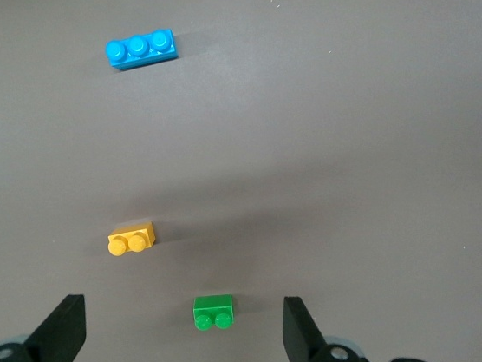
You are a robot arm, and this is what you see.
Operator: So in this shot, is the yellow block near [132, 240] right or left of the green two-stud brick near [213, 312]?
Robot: left
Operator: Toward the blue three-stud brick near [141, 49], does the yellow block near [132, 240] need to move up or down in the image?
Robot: up
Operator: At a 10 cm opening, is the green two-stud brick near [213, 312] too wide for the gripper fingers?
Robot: no
